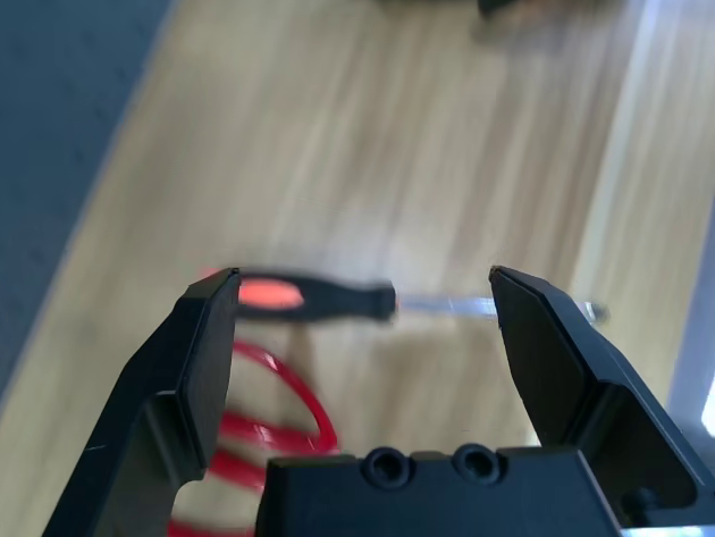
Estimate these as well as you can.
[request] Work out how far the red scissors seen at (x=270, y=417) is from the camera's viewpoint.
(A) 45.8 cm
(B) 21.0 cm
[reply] B
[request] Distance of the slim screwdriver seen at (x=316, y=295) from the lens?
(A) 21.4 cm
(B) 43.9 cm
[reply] A
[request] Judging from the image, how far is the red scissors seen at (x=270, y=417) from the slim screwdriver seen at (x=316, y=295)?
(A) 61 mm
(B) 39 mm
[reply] A
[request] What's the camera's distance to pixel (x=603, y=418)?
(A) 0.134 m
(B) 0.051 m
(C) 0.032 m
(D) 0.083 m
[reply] D
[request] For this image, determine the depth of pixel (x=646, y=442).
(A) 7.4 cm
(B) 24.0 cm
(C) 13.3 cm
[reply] A
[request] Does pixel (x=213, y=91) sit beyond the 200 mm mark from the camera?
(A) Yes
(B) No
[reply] A
